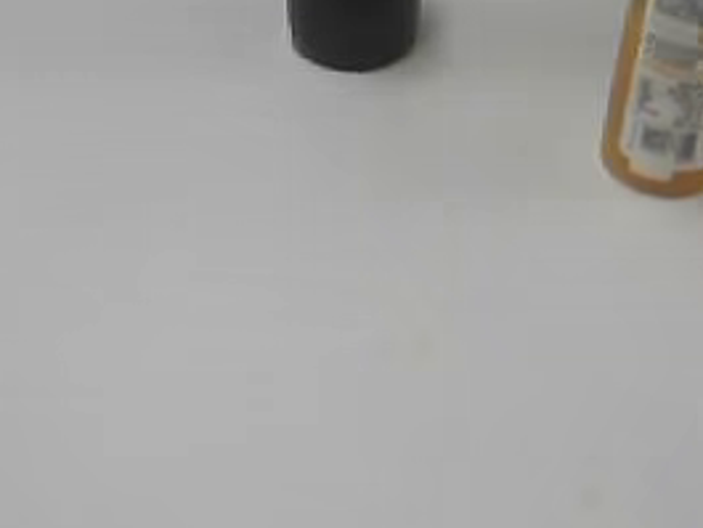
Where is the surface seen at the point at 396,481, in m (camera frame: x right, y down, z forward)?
(0.015, 0.072, 0.426)

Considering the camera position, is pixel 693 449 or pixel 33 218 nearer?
pixel 693 449

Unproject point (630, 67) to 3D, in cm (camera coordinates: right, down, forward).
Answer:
(10.4, -7.3, 49.1)

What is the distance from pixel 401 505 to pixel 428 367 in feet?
0.196

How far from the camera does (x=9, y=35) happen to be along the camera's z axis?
0.598 meters

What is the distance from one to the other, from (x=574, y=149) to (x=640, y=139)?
0.045 metres

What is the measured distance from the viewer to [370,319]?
0.477 meters

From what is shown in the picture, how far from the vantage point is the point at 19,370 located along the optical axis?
459 mm

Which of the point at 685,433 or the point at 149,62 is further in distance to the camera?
the point at 149,62

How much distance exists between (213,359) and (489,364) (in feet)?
0.322

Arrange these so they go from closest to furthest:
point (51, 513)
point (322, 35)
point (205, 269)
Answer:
point (51, 513), point (205, 269), point (322, 35)

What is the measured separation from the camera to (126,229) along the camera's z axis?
1.670 ft

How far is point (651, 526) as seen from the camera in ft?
1.357

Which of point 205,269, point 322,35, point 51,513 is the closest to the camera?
point 51,513

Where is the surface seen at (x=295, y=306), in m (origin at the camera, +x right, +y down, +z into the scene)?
(-0.021, 0.016, 0.481)

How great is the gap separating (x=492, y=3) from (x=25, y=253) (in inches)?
10.00

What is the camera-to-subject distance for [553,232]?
0.509 meters

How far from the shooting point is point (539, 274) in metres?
0.493

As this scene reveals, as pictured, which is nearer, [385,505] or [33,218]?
[385,505]

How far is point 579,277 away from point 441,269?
2.06 inches

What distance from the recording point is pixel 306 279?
0.491 m

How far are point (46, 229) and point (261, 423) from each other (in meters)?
0.129

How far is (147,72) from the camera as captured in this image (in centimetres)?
57.9
